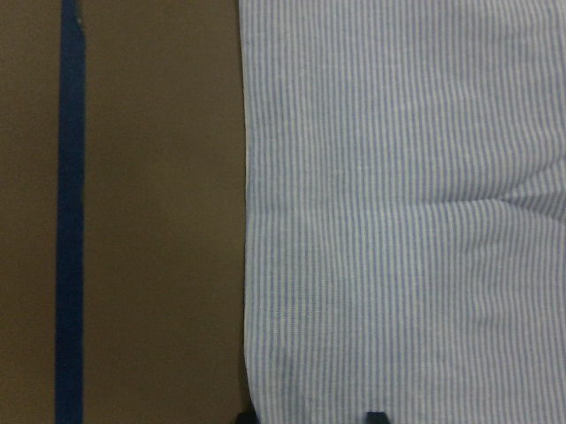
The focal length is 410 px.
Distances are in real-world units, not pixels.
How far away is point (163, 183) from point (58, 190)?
3.9 cm

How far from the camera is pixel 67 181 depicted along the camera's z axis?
15.6 cm

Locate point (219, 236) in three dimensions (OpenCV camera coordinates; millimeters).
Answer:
(-24, 8, 157)

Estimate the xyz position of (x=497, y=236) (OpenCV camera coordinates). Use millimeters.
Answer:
(81, 8, 156)

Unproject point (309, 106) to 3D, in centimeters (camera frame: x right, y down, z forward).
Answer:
(1.0, -4.3, 16.3)

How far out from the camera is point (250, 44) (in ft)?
0.54

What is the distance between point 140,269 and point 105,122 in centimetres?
5.9

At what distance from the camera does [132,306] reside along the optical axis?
15.3 centimetres

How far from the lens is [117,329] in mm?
152

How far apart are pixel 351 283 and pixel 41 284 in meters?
0.11

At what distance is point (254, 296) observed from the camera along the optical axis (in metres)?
0.15

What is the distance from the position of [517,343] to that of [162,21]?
0.19 meters

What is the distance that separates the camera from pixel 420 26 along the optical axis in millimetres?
168

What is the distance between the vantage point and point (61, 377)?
0.488 feet

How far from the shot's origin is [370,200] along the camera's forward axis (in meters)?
0.16

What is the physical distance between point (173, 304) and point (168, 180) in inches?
1.85

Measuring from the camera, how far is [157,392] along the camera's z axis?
15.0 cm

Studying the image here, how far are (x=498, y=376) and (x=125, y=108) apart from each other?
0.578ft
